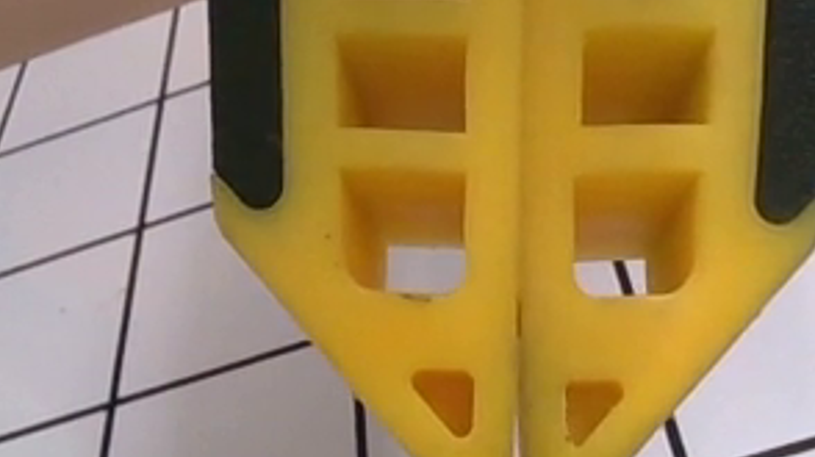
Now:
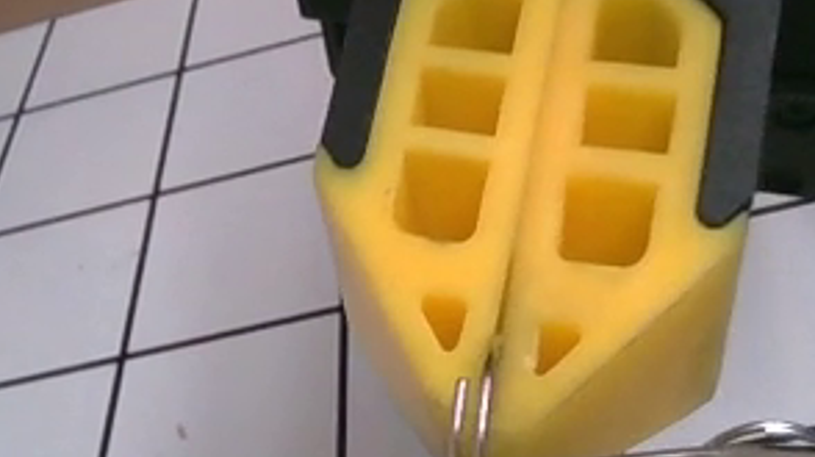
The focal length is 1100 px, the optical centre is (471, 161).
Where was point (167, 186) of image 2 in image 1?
[154, 218]
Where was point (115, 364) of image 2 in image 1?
[104, 411]
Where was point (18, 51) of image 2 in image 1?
out of view
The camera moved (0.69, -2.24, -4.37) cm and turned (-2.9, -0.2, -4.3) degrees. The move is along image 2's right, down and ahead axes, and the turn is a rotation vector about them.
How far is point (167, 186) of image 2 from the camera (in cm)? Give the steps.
In image 1: (154, 218)
Lens distortion: small
Without the rotation = (154, 218) rotated by (2.9, 0.2, 4.3) degrees = (157, 139)
Parallax in y = 139 - 186 = -47 px
Pixels from centre = 139 - 161 = -22 px
Depth = (focal length · move down - pixels from centre · move ahead) / parallax = (1100 · (-2.24) - (-22) · (-4.37)) / (-47) = (-2464 - 96.14) / (-47) = -2560.14 / (-47) = 54.5 cm
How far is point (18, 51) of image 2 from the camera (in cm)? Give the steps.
In image 1: out of view, so can't triangulate
Depth by eye ≈ 67.7 cm
